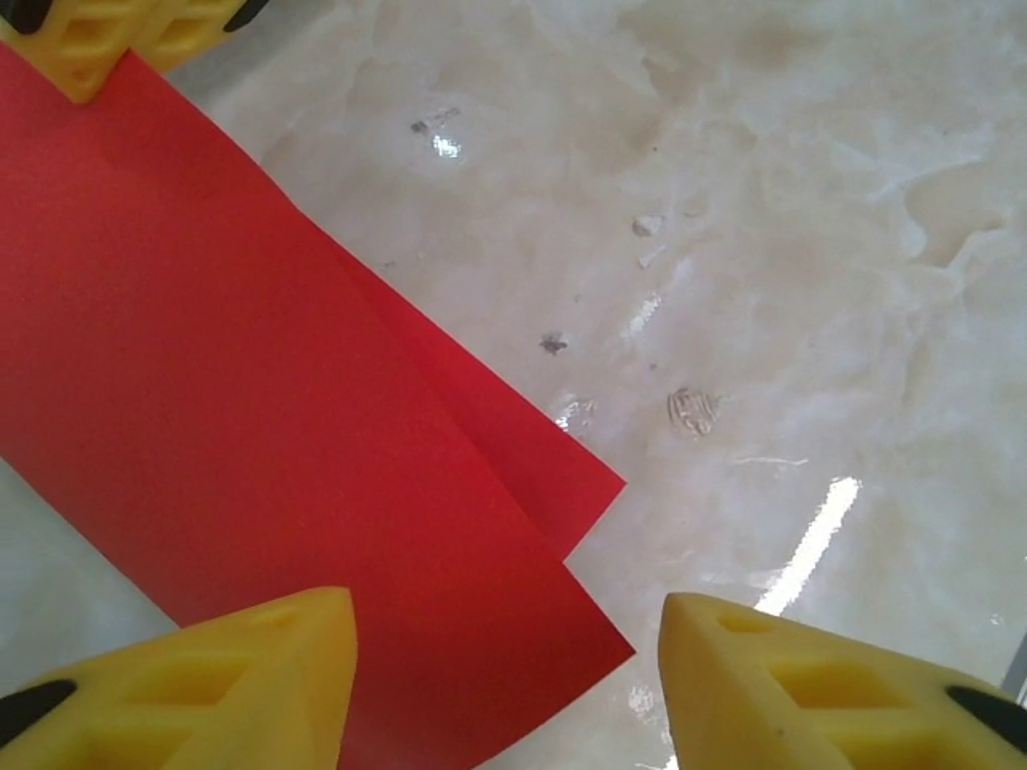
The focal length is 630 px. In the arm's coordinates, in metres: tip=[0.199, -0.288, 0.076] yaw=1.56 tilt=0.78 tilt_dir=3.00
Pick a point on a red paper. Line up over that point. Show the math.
Red paper: pixel (219, 413)
Where the gripper would land: (473, 610)
Gap right in the image ~ -0.063 m
Gap up in the image ~ 0.045 m
Image right, in the arm's axes = (cos(yaw), sin(yaw)) = (cos(1.56), sin(1.56)) = (0.011, 1.000)
Image up, in the arm's axes = (-sin(yaw), cos(yaw)) = (-1.000, 0.011)
Move = gap right * image right + gap up * image up = -0.063 * (0.011, 1.000) + 0.045 * (-1.000, 0.011) = (-0.046, -0.063) m
Target = tip + move = (0.199, -0.288) + (-0.046, -0.063) = (0.153, -0.351) m
Length of the move = sqrt((-0.046)**2 + (-0.063)**2) = 0.078 m
Lined up to begin with (within 0.02 m)? 0.078 >= 0.02, so no
